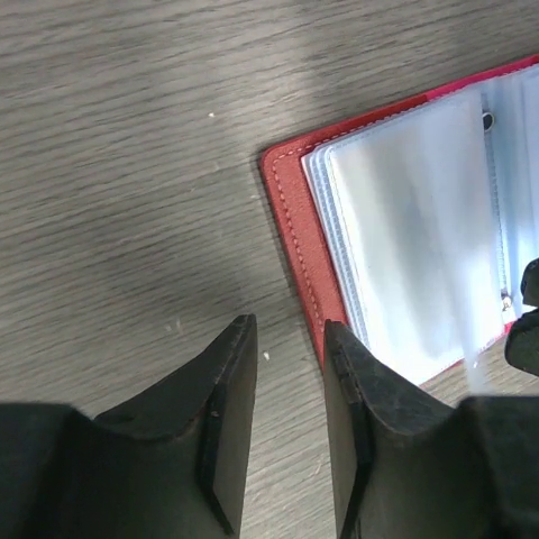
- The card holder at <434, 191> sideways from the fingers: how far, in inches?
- 1.9 in to the right
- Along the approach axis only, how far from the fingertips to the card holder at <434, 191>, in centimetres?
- 3.9 cm
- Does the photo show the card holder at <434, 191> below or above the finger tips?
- above
